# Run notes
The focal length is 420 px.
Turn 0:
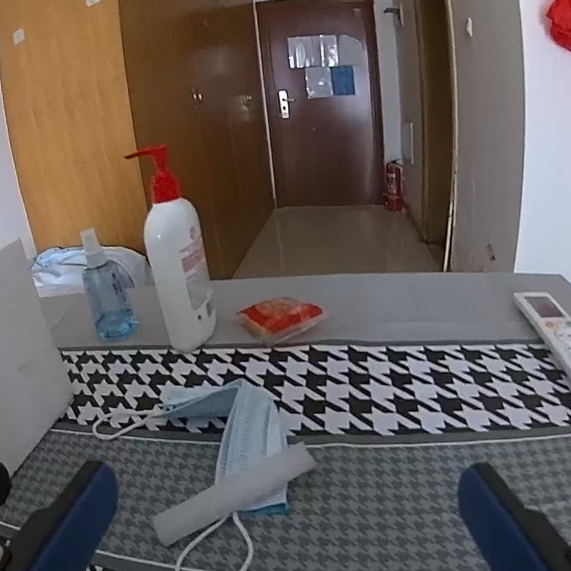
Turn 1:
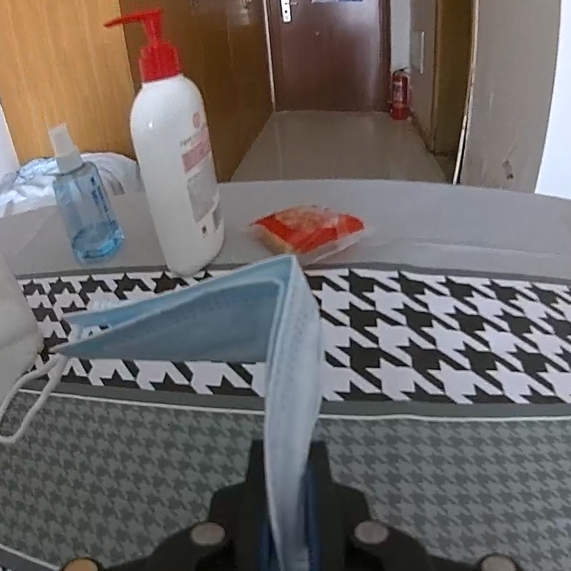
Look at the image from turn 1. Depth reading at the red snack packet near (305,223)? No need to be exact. ~31 centimeters
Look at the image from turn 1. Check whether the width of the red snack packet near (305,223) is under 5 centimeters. no
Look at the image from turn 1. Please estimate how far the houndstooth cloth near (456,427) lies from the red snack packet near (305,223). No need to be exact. ~19 centimeters
